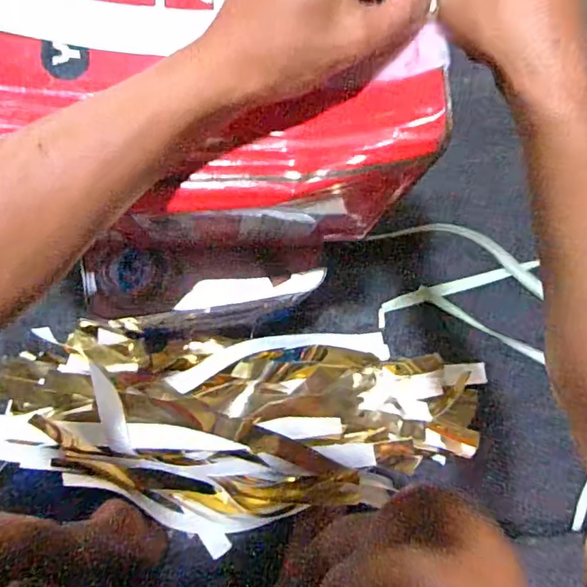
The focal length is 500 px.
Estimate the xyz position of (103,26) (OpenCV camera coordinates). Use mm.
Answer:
(-114, -160, 297)

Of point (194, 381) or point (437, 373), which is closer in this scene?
point (194, 381)

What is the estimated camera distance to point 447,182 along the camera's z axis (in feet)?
2.334

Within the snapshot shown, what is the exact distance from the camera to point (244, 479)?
66.3cm

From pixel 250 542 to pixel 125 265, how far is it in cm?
43.3

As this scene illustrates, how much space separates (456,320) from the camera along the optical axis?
75.5 centimetres

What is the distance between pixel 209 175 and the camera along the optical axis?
0.969 ft

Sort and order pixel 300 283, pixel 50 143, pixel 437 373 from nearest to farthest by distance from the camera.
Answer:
1. pixel 50 143
2. pixel 300 283
3. pixel 437 373

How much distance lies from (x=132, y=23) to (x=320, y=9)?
0.417ft

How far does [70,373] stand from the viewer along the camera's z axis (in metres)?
0.669

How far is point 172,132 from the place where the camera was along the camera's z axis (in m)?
0.249

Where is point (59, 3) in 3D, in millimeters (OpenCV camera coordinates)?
(-139, -172, 293)

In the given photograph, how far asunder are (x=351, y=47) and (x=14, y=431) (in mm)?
635

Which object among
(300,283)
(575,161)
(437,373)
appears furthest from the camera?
(437,373)

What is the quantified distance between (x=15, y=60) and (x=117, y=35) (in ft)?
0.199

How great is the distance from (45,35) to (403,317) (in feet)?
1.908

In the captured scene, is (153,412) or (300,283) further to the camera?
(153,412)

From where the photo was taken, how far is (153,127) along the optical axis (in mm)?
243

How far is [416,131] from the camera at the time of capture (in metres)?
0.291

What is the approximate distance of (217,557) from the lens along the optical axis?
674 mm

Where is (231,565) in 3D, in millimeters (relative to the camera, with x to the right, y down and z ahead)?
(-84, 367, 671)

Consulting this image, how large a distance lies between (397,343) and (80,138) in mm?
587

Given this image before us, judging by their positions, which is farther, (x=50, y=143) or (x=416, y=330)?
(x=416, y=330)
